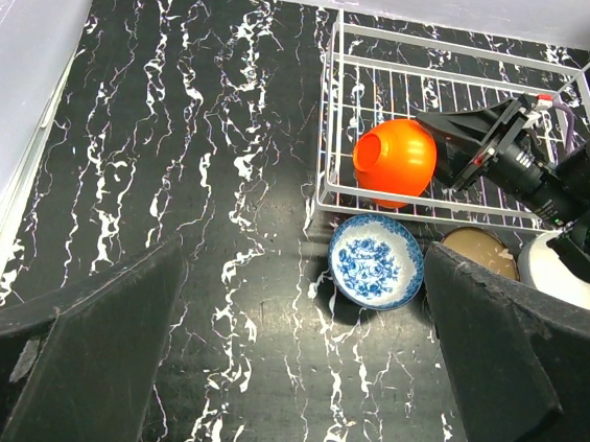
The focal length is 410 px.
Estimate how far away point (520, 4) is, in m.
0.749
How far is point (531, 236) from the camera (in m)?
0.609
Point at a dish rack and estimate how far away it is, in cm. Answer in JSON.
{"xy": [369, 91], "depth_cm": 67.3}
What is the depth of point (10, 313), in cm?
8.2
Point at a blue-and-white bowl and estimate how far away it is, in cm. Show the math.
Pixel: (375, 258)
Endpoints: (376, 214), (376, 308)
Span in the image = 308 − 214 = 94 px
True span ≈ 11.4 cm
Distance = focal length × true span ÷ span in the image = 410 × 11.4 ÷ 94 = 49.7 cm
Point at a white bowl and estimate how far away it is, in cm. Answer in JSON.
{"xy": [542, 270], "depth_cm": 51.1}
